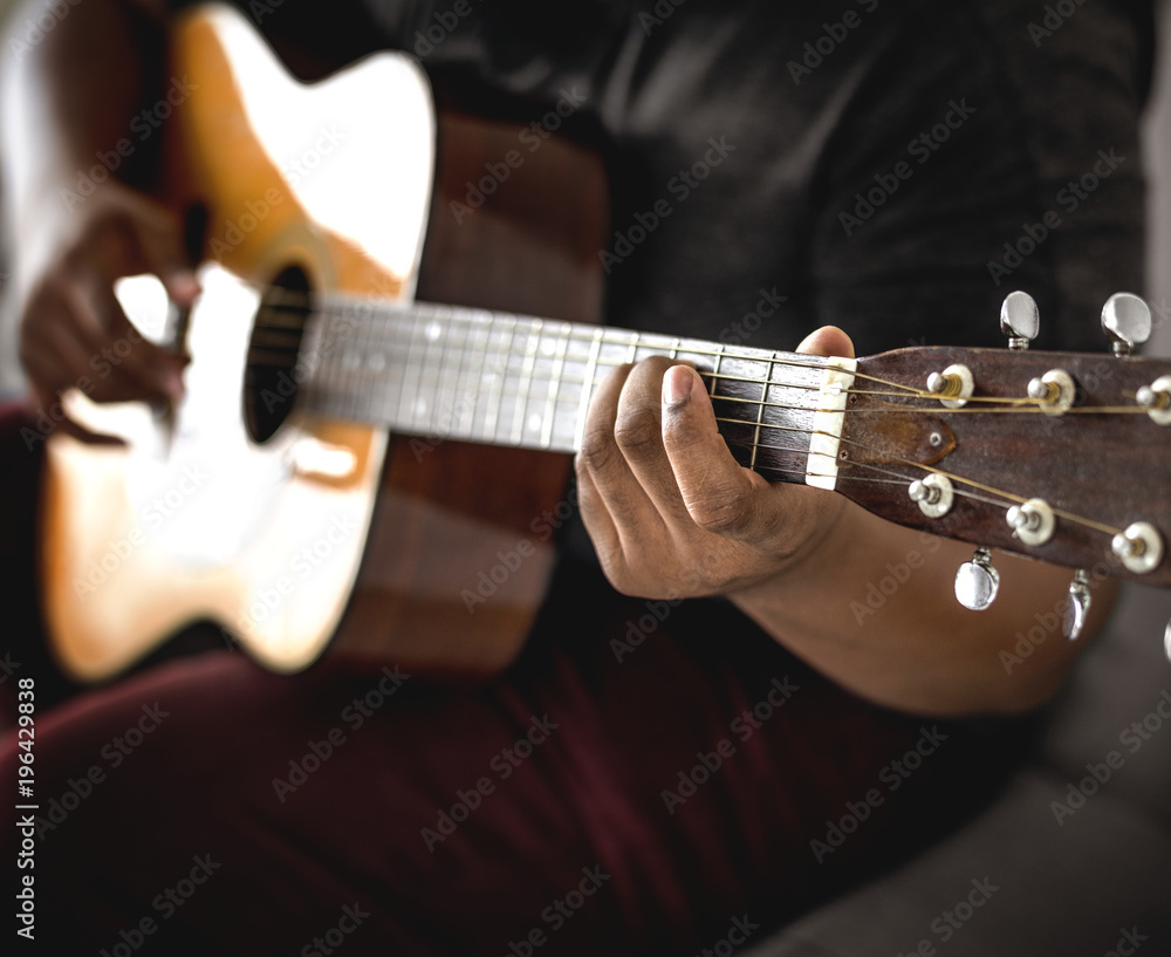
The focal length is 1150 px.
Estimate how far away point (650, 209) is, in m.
0.578
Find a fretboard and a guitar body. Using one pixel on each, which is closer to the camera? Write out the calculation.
Fretboard: pixel (540, 377), depth ≈ 45.1 cm
Guitar body: pixel (320, 478), depth ≈ 55.1 cm
Depths: 45.1 < 55.1
Answer: fretboard
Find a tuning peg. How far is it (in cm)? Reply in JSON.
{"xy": [1076, 606], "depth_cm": 32.0}
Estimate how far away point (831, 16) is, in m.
0.517
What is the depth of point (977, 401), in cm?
33.7
